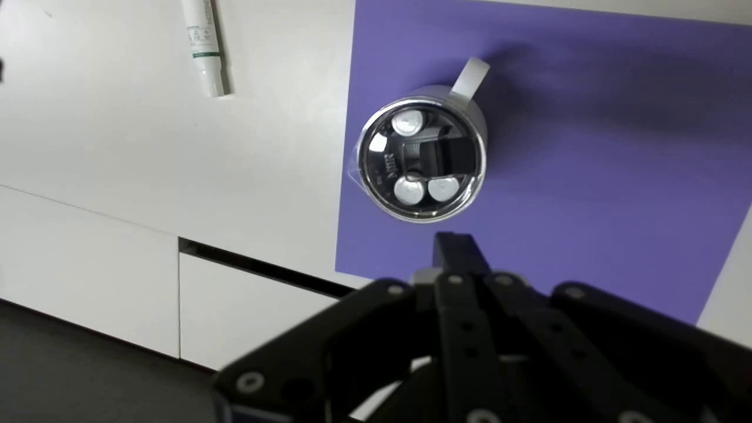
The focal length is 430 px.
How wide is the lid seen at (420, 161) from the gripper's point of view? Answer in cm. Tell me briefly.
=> I'd estimate 8.3 centimetres.
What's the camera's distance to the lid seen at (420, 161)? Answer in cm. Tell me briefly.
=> Looks like 28.5 centimetres.
